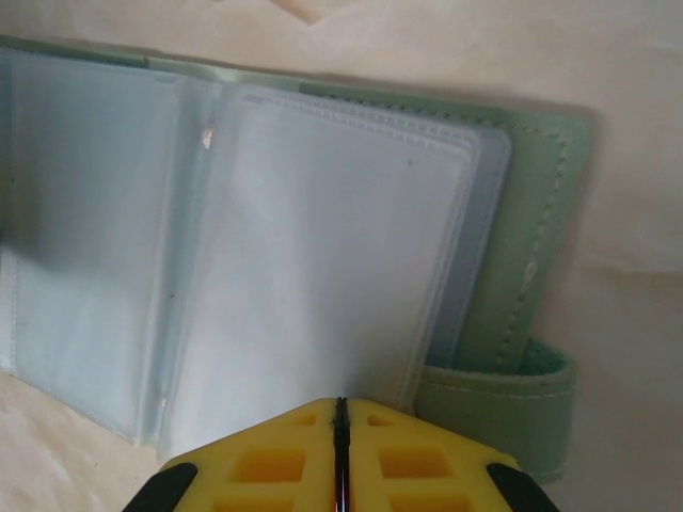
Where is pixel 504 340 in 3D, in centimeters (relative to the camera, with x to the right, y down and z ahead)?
(3.2, 1.6, 8.3)

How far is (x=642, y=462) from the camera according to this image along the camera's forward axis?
0.081 meters

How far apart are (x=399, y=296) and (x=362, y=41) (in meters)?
0.055

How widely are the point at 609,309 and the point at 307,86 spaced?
0.078m

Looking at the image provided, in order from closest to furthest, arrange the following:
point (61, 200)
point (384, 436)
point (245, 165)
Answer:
point (384, 436) < point (245, 165) < point (61, 200)

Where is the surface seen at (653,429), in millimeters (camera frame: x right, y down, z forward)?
(60, 32, 80)

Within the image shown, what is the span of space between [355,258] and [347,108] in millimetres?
30

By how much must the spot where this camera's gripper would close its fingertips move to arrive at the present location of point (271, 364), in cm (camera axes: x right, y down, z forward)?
(-1.7, -1.2, 0.2)

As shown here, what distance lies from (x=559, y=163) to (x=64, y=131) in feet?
0.395

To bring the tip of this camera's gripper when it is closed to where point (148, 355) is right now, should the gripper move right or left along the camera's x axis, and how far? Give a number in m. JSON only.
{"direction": "left", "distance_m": 0.051}

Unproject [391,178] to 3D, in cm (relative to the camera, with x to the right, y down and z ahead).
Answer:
(1.0, -1.6, 8.1)

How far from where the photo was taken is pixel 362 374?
87 mm

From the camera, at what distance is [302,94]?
8.7cm

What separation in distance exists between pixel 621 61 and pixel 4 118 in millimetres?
152

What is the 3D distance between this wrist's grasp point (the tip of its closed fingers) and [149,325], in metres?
0.055

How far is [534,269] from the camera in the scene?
81 mm

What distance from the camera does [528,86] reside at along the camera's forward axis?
0.080m

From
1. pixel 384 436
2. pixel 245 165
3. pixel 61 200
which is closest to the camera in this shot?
pixel 384 436

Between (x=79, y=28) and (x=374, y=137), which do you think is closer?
(x=374, y=137)

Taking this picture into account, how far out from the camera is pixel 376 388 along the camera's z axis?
8.6 cm

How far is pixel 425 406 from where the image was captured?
3.19 inches

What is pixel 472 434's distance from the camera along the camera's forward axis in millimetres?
78

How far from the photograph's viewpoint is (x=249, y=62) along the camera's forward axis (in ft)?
0.326

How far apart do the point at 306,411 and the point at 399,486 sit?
28 millimetres

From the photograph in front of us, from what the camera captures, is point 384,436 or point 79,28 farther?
point 79,28

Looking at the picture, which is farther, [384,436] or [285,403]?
[285,403]

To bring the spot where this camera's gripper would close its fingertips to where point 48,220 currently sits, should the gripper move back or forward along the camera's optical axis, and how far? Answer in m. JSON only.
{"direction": "forward", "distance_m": 0.023}
